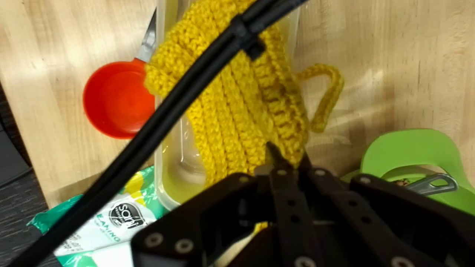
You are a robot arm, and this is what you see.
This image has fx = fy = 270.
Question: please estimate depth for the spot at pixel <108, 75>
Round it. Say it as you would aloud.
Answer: eleven inches

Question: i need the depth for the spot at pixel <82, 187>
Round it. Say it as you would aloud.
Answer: thirteen inches

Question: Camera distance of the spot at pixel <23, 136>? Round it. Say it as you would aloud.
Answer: twelve inches

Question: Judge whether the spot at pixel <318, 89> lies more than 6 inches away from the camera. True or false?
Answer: true

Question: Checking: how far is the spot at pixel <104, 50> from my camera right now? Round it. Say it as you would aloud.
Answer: eleven inches

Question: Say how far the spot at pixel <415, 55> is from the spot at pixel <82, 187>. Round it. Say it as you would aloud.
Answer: sixteen inches

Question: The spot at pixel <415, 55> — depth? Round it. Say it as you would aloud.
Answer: twelve inches

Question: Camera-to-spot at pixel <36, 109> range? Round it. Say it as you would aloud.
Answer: twelve inches

